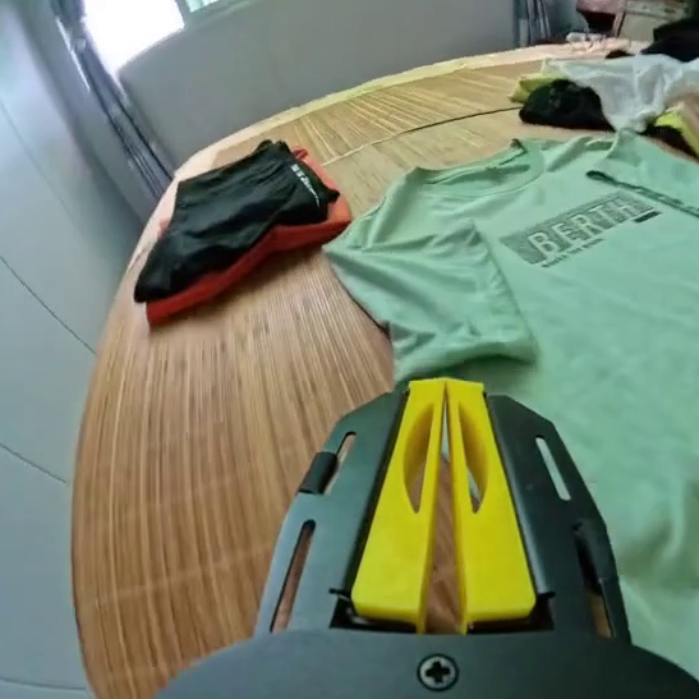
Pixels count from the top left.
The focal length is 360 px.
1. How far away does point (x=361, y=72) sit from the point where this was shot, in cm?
approximately 163.1 cm
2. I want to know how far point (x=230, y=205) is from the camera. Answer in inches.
approximately 20.0 in
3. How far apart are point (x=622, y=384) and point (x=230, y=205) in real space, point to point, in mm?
approximately 530 mm
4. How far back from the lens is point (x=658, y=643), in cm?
approximately 9.6 cm
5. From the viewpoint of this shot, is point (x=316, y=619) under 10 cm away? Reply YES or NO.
YES
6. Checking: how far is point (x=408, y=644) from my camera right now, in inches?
approximately 1.7 in
